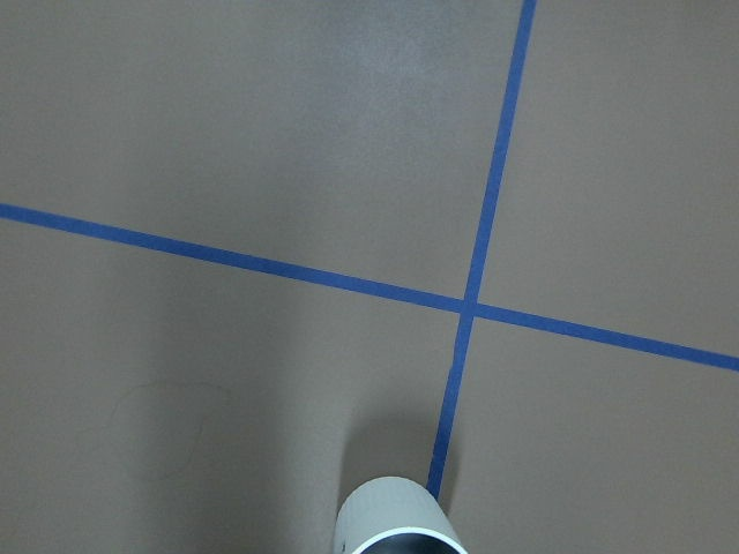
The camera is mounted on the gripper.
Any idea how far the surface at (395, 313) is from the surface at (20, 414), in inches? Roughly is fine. about 10 inches
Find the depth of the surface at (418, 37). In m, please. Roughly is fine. about 0.39 meters
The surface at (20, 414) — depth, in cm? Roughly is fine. about 36 centimeters
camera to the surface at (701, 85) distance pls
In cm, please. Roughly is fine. about 41 centimeters
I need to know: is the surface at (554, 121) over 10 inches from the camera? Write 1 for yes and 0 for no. 1
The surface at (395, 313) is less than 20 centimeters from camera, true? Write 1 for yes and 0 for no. 0
